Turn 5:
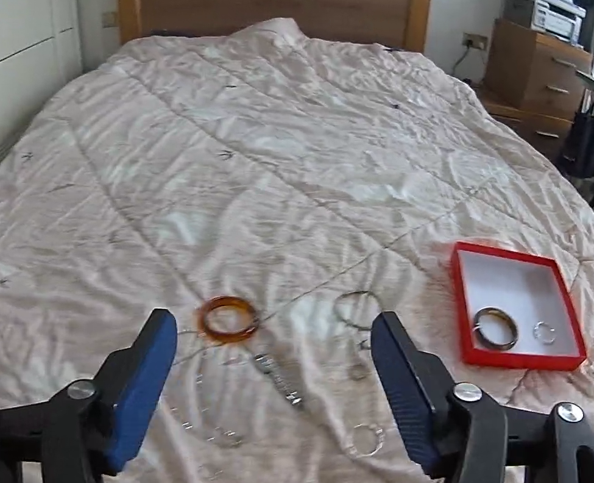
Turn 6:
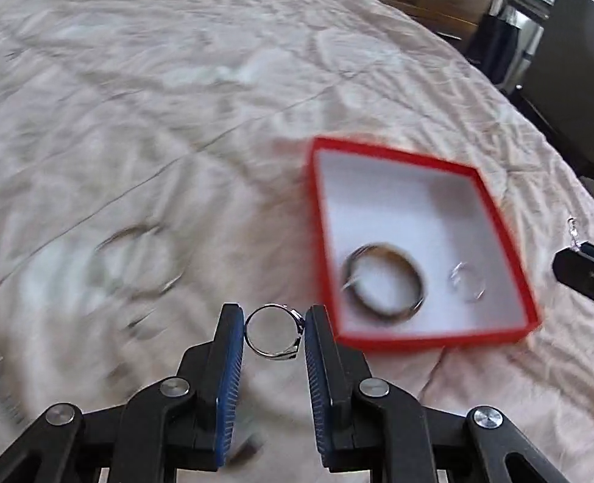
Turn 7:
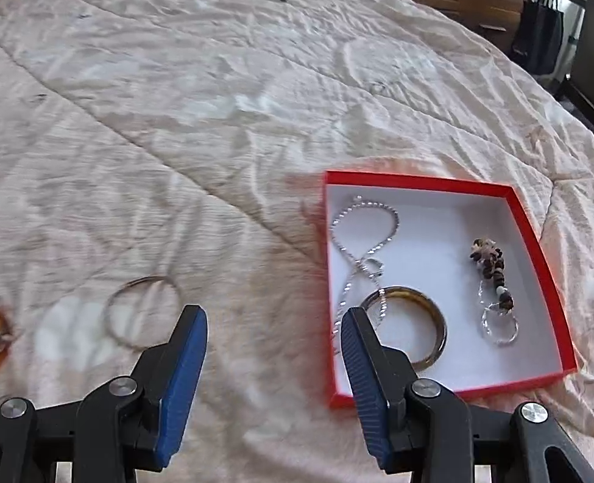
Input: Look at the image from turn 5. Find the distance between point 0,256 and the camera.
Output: It's about 498 mm away.
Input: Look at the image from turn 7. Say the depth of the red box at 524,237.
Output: It's roughly 325 mm from the lens.
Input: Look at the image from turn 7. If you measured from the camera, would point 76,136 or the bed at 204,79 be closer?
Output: I'd say point 76,136.
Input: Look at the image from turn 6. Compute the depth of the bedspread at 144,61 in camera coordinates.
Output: I'd say 449 mm.
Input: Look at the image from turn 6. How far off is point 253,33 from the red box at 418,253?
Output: Estimated: 477 mm.
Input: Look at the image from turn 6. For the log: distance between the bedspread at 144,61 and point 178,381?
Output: Approximately 500 mm.
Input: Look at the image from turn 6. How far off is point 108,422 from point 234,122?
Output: ~366 mm
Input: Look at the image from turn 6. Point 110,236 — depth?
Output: About 279 mm.
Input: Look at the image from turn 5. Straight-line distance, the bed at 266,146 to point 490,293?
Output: They're about 558 mm apart.
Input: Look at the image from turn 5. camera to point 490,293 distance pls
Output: I'd say 535 mm.
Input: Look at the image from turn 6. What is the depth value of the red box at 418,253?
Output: 351 mm from the camera.
